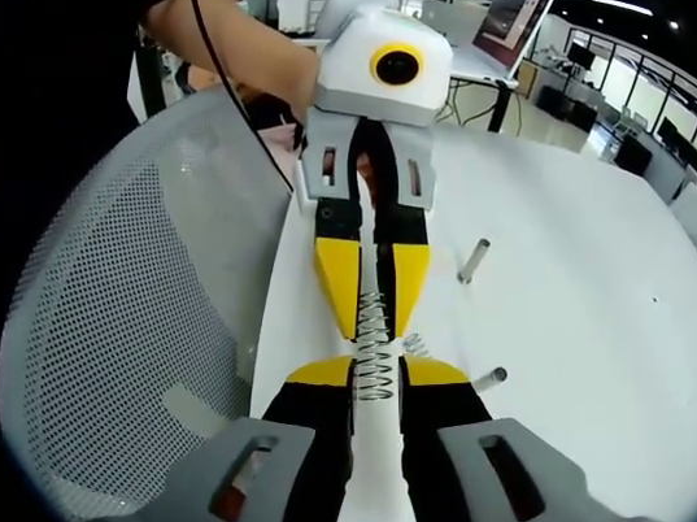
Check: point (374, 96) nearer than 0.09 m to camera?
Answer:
No
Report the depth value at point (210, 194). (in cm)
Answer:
23 cm
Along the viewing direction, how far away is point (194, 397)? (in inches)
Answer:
7 in
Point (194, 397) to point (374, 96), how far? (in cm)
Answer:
25 cm
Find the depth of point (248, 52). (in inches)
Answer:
7 in
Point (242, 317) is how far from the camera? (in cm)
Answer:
25 cm
